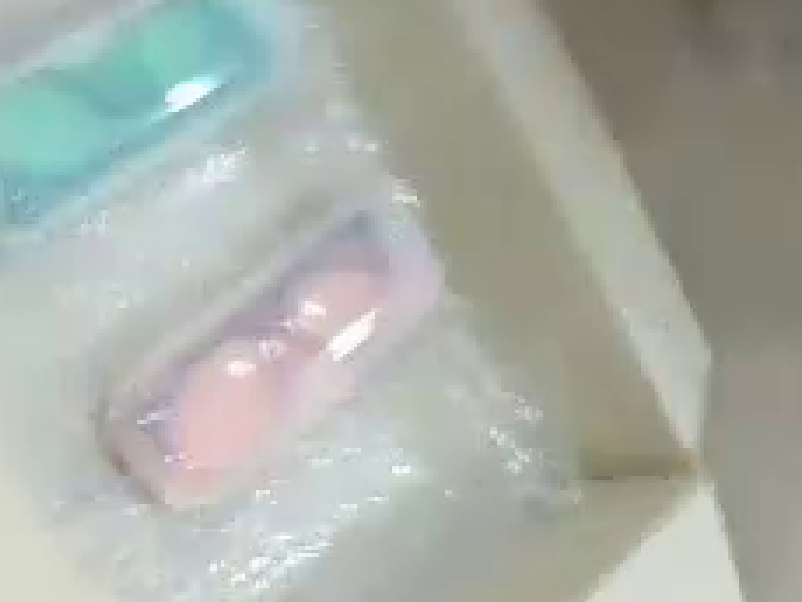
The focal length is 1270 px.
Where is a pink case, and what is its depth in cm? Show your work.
Position in the image: (225, 393)
Edges: (234, 306), (322, 415)
Apparent span = √((322 − 234)² + (415 − 306)²) = 140 px
Physical span ≈ 6.1 cm
Depth = focal length × physical span ÷ apparent span = 1270 × 6.1 ÷ 140 = 55.3 cm
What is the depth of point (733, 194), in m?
0.726
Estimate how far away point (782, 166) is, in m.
0.755
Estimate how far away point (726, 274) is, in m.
0.712
